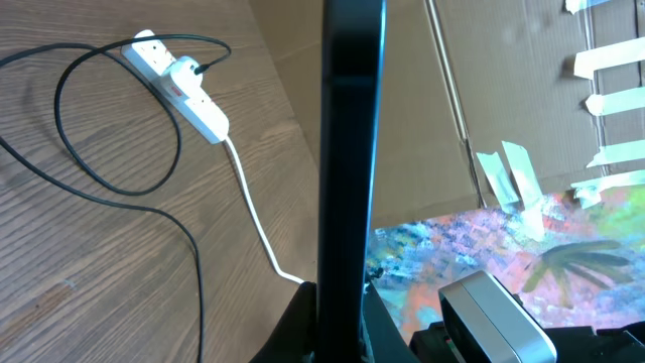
The physical length of the power strip at pixel (166, 71) comes to roughly 18.9 cm.
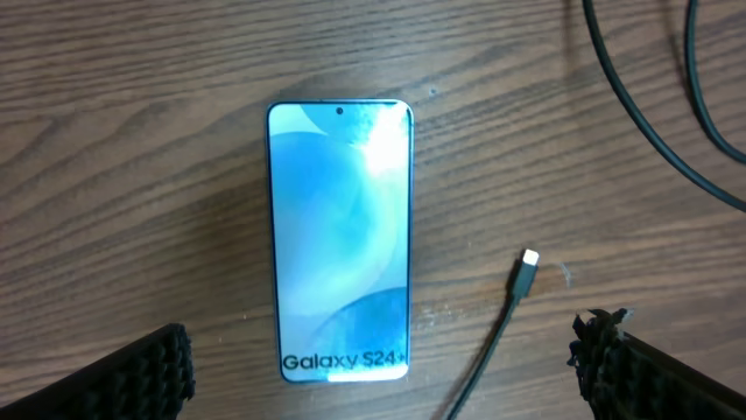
The physical length of the phone comes to roughly 15.7 cm.
